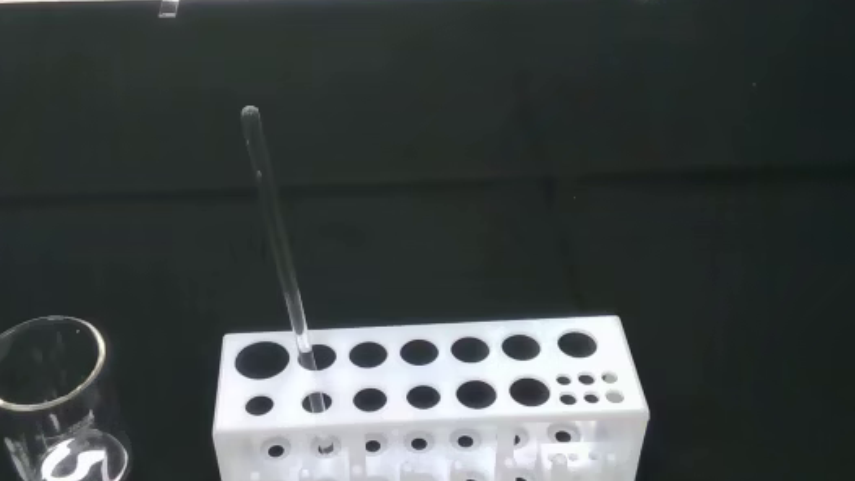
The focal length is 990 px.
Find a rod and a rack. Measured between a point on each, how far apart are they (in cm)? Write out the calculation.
Rod: at (278, 239), depth ~ 49.5 cm
Rack: at (429, 450), depth ~ 54.0 cm
Offset across the image ~ 13.9 cm
Depth offset = 54.0 - 49.5 = 4.5 cm
Total distance = sqrt(offset across the image**2 + depth offset**2) = sqrt(13.9**2 + 4.5**2) = 14.6 cm
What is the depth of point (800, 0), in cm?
101.5
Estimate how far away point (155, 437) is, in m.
0.617
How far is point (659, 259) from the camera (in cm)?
73.0
